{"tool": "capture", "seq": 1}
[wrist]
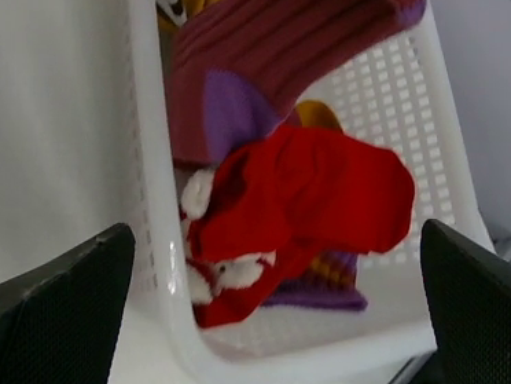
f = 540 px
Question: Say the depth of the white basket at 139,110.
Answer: roughly 22.8 centimeters

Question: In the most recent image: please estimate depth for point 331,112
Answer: roughly 42.2 centimeters

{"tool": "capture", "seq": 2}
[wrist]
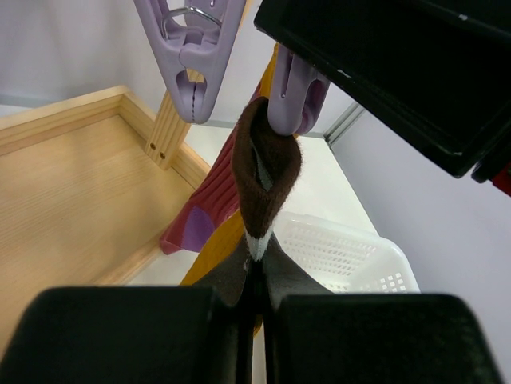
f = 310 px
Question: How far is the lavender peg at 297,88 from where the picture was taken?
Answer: roughly 10.7 centimeters

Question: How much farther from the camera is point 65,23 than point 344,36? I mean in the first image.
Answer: roughly 13.8 centimeters

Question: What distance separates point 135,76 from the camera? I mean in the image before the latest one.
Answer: roughly 23.1 centimeters

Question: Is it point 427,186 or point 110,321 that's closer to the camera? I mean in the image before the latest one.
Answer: point 110,321

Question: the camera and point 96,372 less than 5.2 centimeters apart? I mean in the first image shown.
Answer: no

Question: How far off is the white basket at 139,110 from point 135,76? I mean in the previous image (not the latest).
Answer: roughly 1.6 centimeters

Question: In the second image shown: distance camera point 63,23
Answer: roughly 40.4 centimeters

